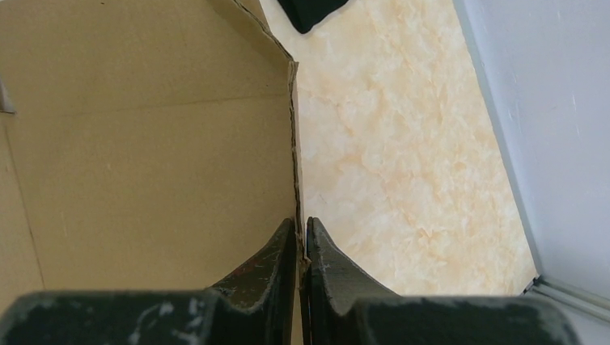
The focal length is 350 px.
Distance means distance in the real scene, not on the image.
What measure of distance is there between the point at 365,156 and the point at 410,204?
0.311 feet

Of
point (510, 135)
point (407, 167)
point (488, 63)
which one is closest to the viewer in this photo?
point (407, 167)

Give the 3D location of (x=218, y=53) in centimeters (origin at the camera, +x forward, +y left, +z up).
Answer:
(17.5, 4.3, 5.9)

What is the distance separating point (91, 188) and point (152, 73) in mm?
72

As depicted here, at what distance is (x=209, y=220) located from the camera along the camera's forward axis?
184 millimetres

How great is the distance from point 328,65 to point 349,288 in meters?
0.31

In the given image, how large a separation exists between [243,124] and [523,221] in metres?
0.54

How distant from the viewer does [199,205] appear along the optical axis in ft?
0.60

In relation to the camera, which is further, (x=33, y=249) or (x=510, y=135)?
(x=510, y=135)

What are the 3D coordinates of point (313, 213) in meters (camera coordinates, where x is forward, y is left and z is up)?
(0.373, -0.009, -0.044)

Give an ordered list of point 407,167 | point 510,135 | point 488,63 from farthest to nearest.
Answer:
point 510,135, point 488,63, point 407,167

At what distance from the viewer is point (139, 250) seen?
19.1 centimetres

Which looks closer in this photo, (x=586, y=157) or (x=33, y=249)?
(x=33, y=249)

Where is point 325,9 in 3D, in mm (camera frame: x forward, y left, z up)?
(339, -20, 158)

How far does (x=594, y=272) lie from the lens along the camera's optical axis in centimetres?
53.2

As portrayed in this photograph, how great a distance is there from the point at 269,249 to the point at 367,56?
31.8 centimetres

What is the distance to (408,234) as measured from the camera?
43.8 cm

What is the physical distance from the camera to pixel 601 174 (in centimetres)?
43.5

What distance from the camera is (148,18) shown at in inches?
6.83

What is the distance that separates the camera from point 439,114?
1.427ft

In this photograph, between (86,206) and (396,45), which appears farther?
(396,45)

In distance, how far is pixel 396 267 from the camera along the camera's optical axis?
1.431 ft

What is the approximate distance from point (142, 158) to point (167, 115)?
0.03 meters
